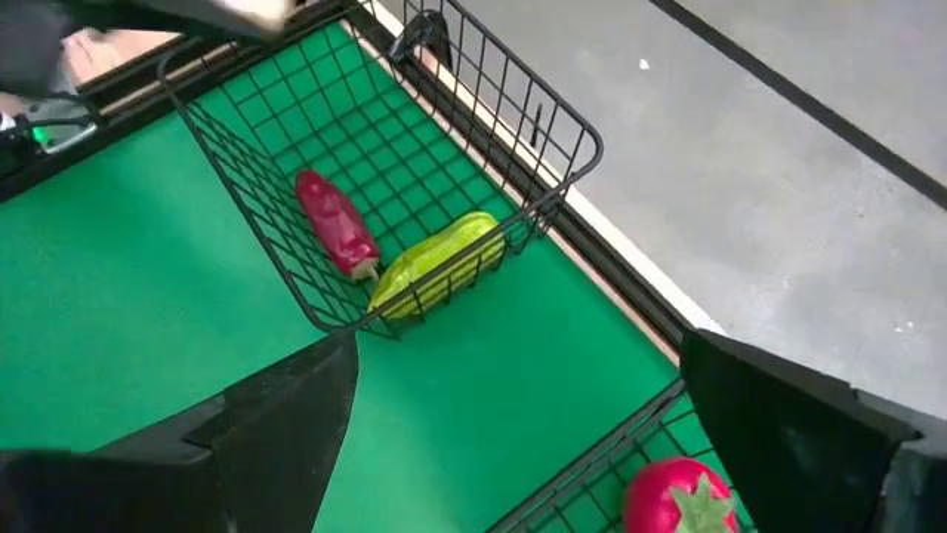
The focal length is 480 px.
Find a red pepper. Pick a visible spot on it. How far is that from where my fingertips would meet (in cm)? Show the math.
Where the fingertips would meet: pixel (528, 349), depth ≈ 10.9 cm
Red pepper: pixel (330, 209), depth ≈ 41.8 cm
Ahead = object depth - fingertip depth = 41.8 - 10.9 = 30.9 cm
Right of the fingertips ≈ -14.2 cm
Down from the fingertips ≈ -6.9 cm
Distance = √(ahead² + right² + down²) = √(30.9² + (-14.2)² + (-6.9)²) = 34.7 cm
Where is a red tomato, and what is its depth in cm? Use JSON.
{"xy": [678, 501], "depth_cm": 29.0}
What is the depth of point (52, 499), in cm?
3.9
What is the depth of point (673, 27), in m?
1.663
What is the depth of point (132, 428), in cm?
38.1
